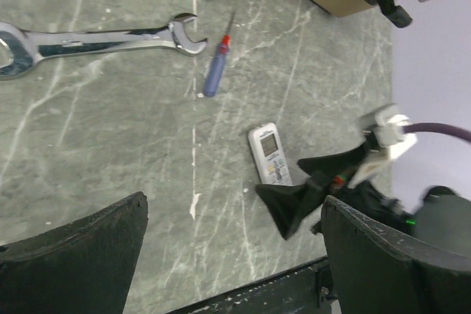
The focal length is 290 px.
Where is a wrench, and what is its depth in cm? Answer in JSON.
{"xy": [34, 47], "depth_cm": 24.2}
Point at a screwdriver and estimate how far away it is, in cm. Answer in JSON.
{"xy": [218, 61], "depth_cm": 36.7}
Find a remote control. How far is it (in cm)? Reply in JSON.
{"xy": [266, 147], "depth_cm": 41.4}
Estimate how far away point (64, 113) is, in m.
0.263
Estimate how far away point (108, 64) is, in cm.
28.8
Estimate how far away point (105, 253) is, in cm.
10.3
